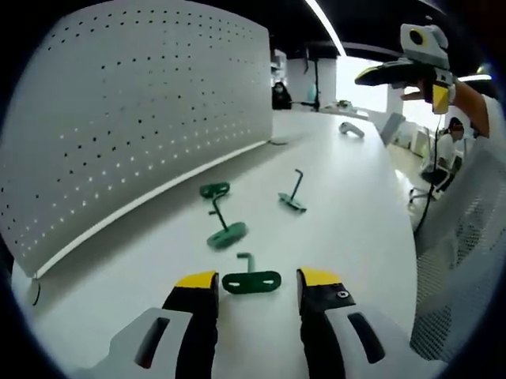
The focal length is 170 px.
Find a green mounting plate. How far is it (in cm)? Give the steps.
Location: (224, 238)
Opposite edges: (210, 246), (245, 226)
Size in the image = sqrt((245 - 210)^2 + (246 - 226)^2) = 40 px
Actual size ≈ 4.2 cm
Depth = focal length * actual size / size in the image = 170 * 4.2 / 40 = 17.9 cm
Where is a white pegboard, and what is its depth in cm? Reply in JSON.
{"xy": [139, 91], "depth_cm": 17.0}
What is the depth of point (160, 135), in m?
0.232
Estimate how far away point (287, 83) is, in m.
4.344
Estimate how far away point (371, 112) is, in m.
3.636
